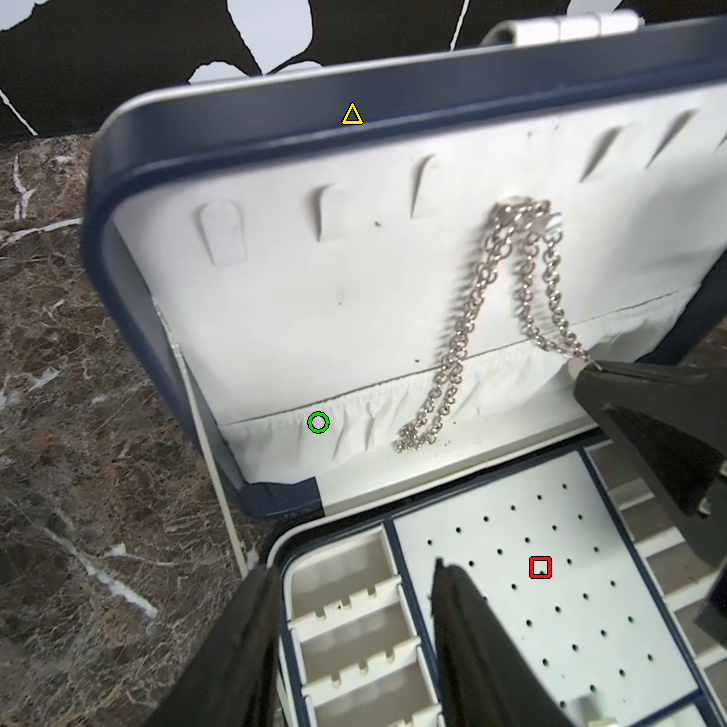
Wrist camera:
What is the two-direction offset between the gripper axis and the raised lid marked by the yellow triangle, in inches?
Adjust 0.0in left and 3.6in up.
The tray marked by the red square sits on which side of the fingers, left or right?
Pretty sure it's right.
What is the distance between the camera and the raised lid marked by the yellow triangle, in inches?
Close to 3.2in.
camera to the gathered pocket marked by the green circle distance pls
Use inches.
It's roughly 6.7in from the lens.
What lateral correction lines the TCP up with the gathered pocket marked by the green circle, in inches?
Something like 0.6in left.
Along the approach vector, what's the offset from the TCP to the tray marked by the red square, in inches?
Still 2.6in.
